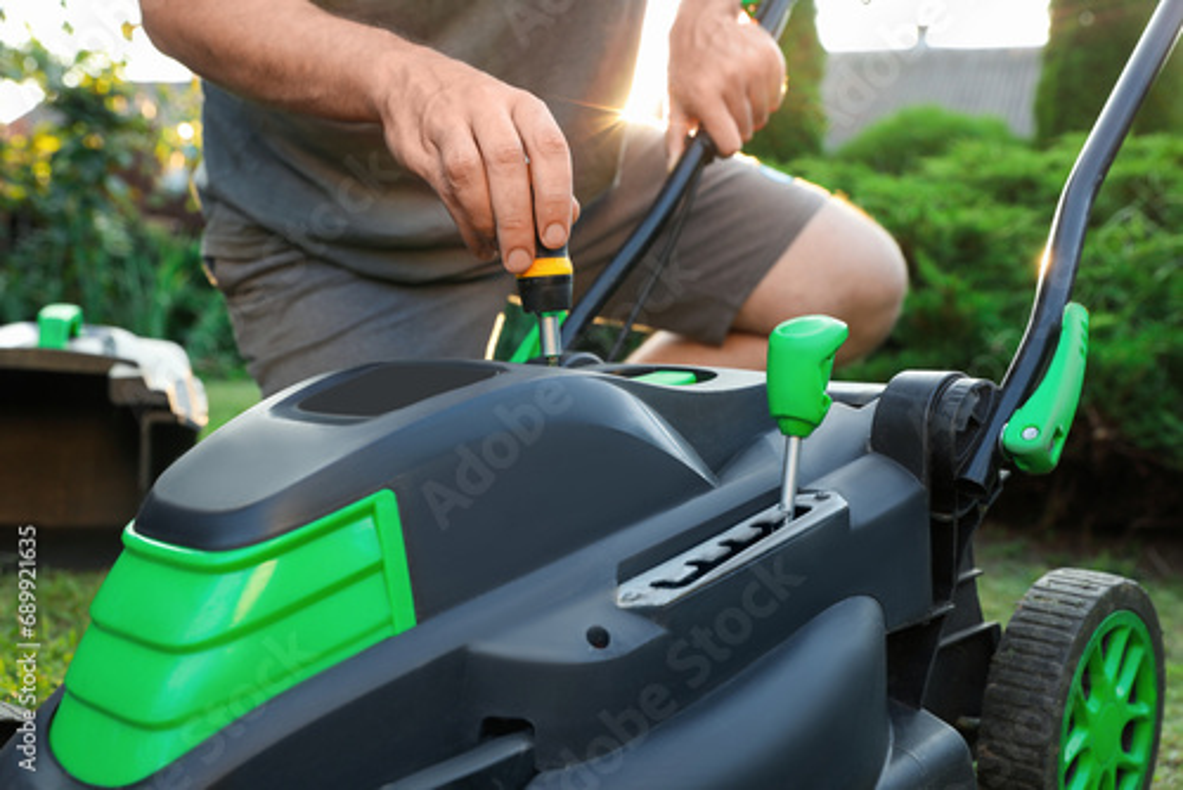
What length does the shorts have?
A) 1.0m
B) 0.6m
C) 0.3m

B)

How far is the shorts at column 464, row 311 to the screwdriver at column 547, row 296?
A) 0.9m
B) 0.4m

B)

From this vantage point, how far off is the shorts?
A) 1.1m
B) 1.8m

B)

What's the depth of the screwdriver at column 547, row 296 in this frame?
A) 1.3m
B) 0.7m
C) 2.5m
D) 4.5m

A)

